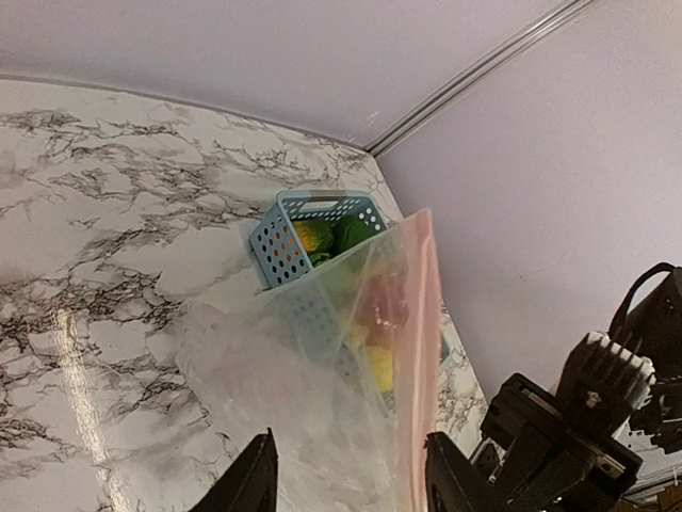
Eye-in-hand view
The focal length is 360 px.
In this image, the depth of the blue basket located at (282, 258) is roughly 41.7 cm.
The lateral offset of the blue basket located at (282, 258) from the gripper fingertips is 7.8 cm left.
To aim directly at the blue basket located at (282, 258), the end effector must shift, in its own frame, down.
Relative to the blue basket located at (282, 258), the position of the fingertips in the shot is lower.
